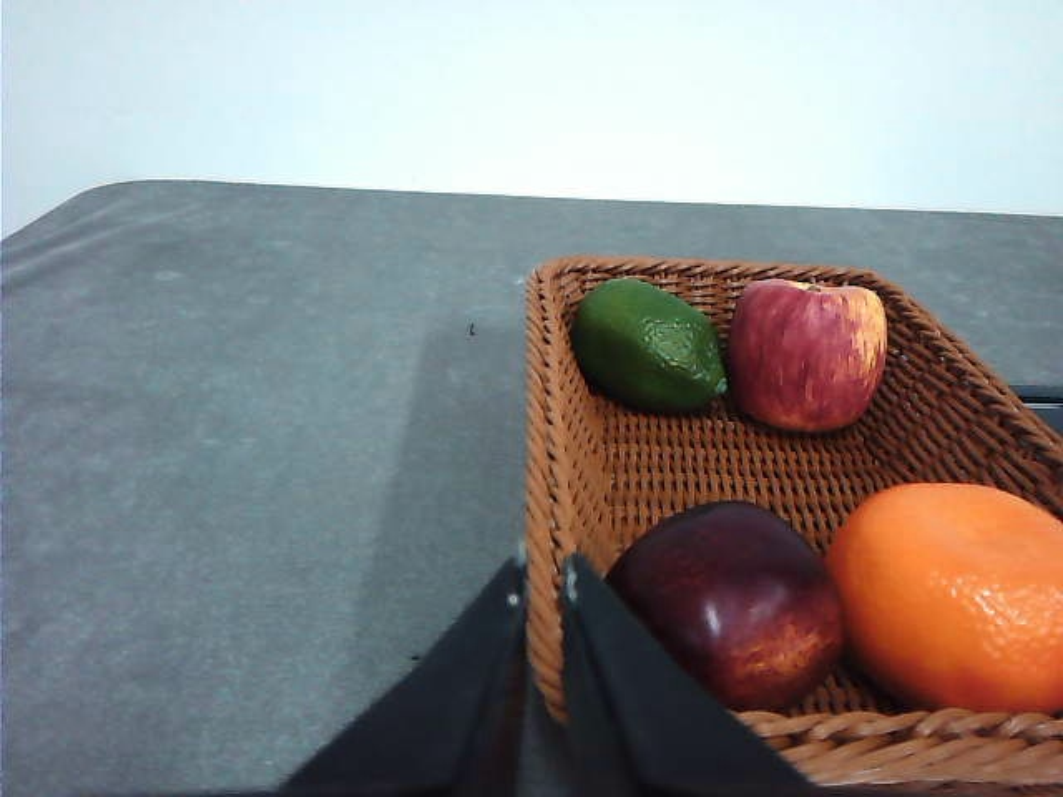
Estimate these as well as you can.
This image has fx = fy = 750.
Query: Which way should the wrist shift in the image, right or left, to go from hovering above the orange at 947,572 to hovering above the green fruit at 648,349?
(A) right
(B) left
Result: (B) left
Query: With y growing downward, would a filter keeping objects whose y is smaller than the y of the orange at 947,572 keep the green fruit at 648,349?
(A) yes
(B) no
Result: (A) yes
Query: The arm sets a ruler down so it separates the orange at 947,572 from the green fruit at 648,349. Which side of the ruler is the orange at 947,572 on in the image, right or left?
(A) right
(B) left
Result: (A) right
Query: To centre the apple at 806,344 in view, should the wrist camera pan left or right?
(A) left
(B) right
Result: (B) right
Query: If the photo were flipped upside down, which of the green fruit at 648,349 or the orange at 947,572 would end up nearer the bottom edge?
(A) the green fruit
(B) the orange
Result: (A) the green fruit
